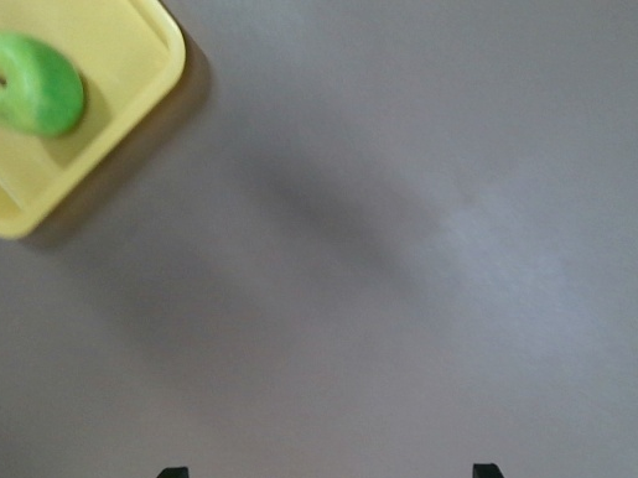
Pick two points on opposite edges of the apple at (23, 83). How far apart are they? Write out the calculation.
Real span ≈ 7.4 cm
Endpoints: (4, 124), (43, 42)
Apparent span = √((43 − 4)² + (124 − 42)²) = 91 px
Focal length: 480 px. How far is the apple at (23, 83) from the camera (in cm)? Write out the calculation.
Depth = focal length × real span / apparent span = 480 × 7.4 / 91 = 39.0 cm
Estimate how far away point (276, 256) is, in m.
0.45
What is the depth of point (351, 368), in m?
0.45
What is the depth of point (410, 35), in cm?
39.7
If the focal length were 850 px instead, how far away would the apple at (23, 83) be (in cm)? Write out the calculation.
Depth = focal length × real span / apparent span = 850 × 7.4 / 91 = 69.1 cm
